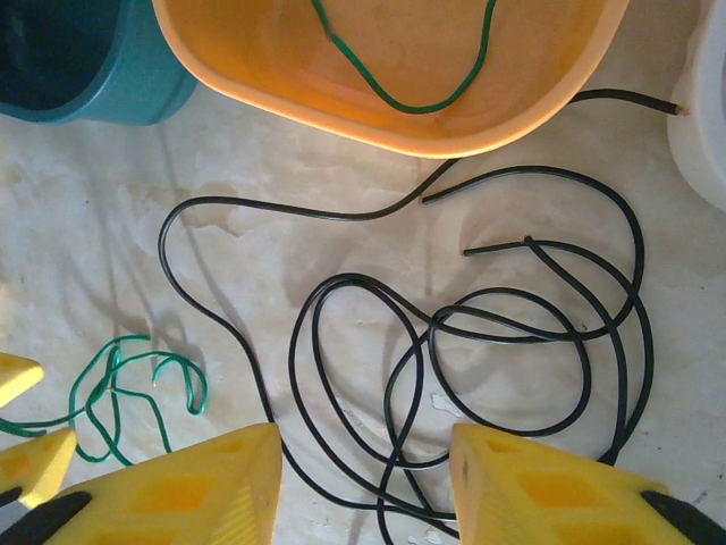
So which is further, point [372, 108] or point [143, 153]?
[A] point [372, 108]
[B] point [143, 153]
[B]
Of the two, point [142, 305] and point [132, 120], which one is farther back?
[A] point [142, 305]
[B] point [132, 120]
[A]
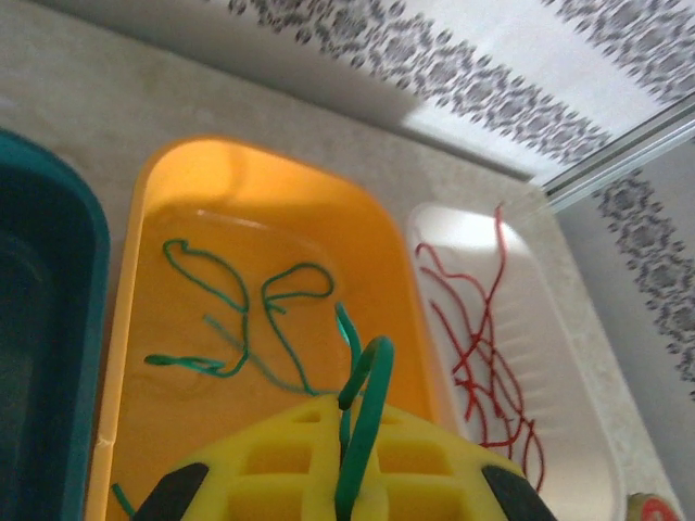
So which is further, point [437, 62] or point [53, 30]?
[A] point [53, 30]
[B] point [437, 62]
[B]
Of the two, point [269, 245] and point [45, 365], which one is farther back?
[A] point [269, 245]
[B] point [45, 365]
[A]
